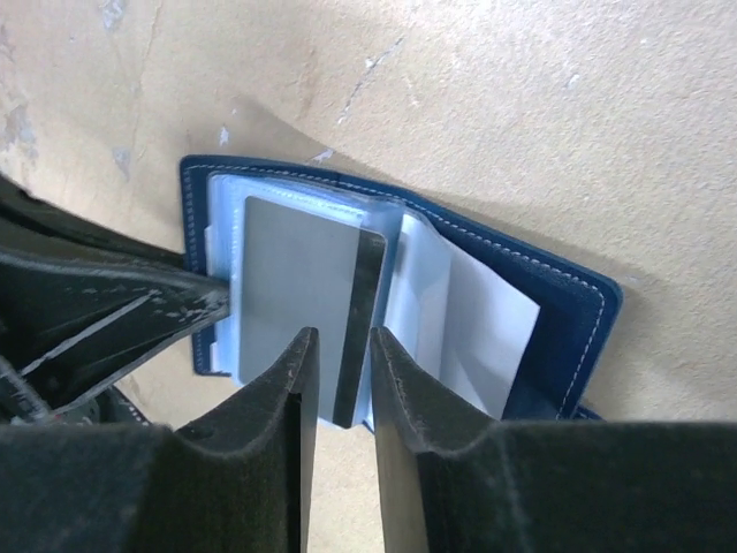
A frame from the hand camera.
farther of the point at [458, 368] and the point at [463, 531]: the point at [458, 368]
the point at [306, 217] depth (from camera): 16.6 cm
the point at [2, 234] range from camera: 14.4 cm
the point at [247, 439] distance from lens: 6.9 cm
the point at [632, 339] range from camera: 14.3 cm
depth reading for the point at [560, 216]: 14.4 cm
